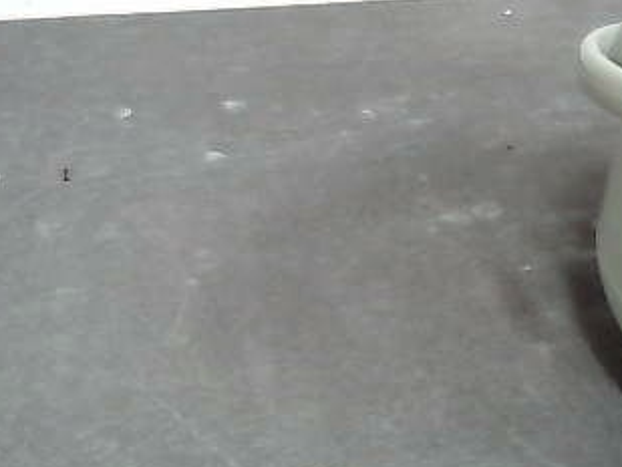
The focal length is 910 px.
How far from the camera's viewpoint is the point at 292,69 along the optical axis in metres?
0.60

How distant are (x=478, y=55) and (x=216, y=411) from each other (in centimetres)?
38.7

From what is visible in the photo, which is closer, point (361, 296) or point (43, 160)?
point (361, 296)

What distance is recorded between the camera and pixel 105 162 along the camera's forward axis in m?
0.49

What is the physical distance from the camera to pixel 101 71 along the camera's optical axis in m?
0.60

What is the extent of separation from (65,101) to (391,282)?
273 mm

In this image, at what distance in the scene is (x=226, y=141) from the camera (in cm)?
50.6

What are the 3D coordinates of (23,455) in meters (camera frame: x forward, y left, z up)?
(0.291, 0.093, -0.072)

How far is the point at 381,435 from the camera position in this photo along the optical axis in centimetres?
29.8

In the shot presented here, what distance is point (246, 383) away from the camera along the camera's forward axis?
32.3 cm

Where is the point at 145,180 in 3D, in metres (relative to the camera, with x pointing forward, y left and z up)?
(0.467, 0.083, 0.027)

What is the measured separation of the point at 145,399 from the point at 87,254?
0.11 meters

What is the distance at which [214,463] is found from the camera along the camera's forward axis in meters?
0.29

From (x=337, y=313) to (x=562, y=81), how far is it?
29.0cm

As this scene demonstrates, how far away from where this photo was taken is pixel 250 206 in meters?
0.44

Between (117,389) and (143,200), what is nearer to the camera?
(117,389)

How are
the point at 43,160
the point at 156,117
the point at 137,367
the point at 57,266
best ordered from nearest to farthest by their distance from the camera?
the point at 137,367, the point at 57,266, the point at 43,160, the point at 156,117

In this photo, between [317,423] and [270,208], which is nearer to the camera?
[317,423]

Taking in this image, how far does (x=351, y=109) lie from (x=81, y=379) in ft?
0.90

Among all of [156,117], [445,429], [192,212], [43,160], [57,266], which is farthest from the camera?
[156,117]

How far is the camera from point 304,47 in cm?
64.3

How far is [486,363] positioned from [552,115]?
241 mm

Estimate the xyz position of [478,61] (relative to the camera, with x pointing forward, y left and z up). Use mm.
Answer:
(614, -110, 112)
